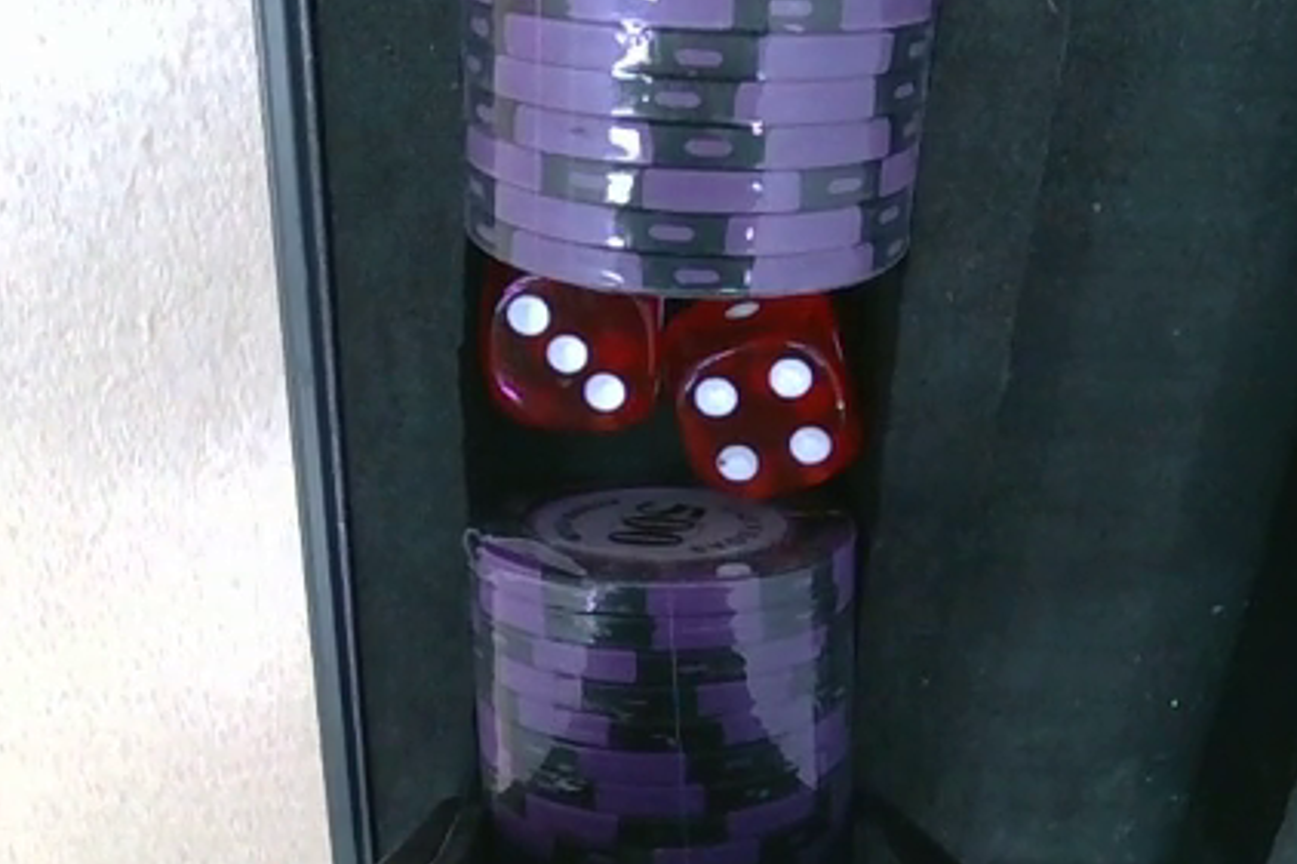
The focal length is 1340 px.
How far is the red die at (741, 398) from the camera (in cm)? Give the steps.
Real span ≈ 1.6 cm
Edge pixels: (679, 412), (850, 376)
Span in the image = √((850 − 679)² + (412 − 376)²) = 175 px
Depth = focal length × real span ÷ span in the image = 1340 × 1.6 ÷ 175 = 12.3 cm
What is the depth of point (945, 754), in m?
0.173
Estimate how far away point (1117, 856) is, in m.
0.180
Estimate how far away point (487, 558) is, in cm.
12.1
